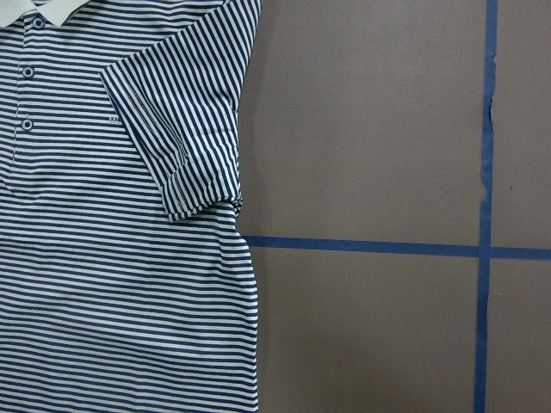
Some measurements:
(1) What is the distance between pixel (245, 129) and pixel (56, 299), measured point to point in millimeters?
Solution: About 237 millimetres.
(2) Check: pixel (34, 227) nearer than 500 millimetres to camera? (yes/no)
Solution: Yes.
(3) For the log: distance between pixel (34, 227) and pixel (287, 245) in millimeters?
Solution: About 239 millimetres.
